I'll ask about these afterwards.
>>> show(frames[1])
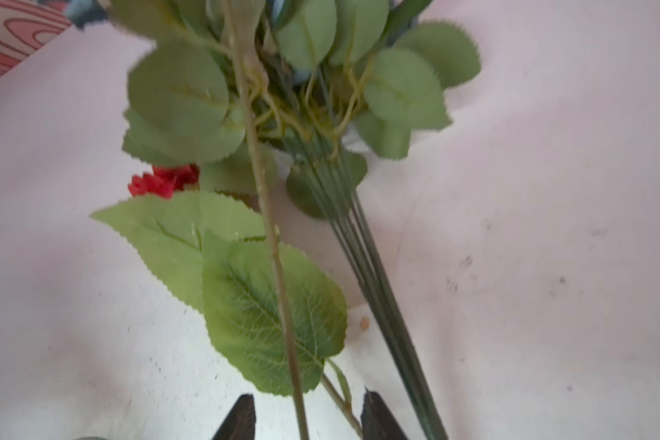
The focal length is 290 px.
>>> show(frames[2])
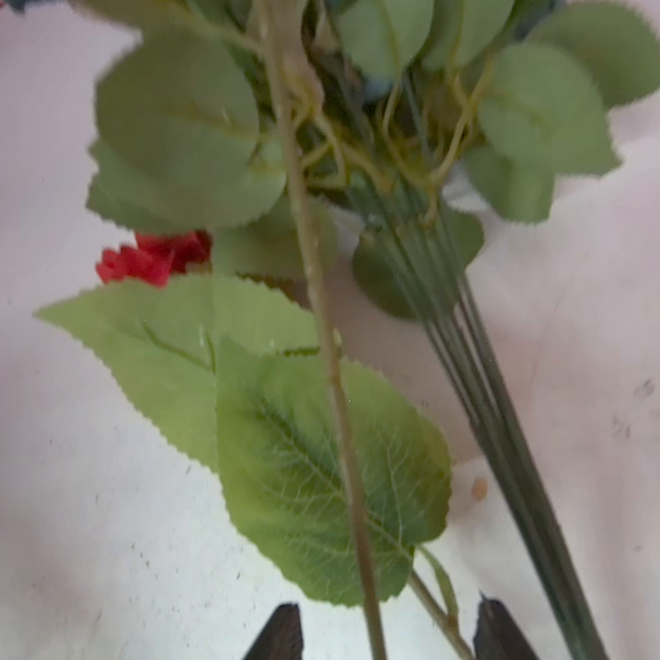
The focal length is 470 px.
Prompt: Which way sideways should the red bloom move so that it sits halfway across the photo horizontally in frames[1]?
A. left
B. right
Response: B

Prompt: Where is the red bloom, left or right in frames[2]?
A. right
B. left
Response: B

